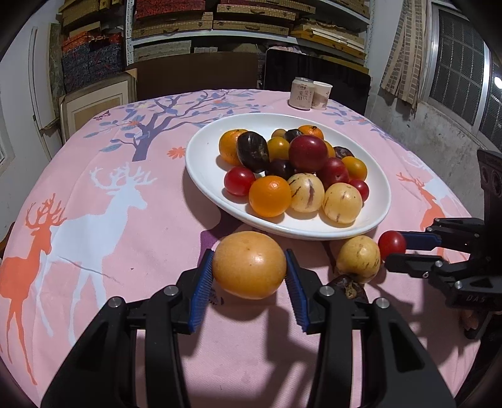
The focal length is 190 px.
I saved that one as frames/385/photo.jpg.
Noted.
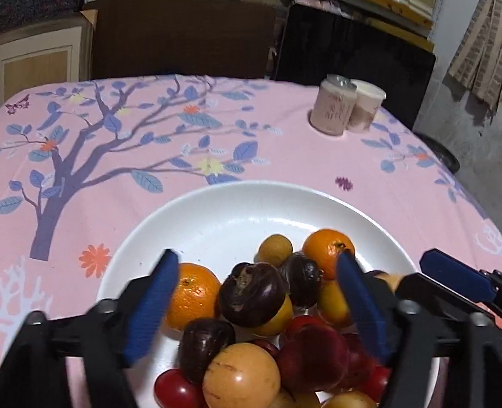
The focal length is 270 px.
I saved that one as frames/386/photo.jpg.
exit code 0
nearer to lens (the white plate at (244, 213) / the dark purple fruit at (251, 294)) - the dark purple fruit
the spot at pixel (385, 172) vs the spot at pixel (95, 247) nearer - the spot at pixel (95, 247)
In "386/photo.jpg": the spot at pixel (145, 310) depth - 7.7cm
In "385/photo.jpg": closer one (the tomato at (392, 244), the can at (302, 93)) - the tomato
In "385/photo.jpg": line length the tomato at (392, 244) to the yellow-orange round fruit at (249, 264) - 12.5cm
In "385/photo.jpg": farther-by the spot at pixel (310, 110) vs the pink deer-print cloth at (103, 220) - 33.0cm
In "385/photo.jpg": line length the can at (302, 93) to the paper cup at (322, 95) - 7.4cm
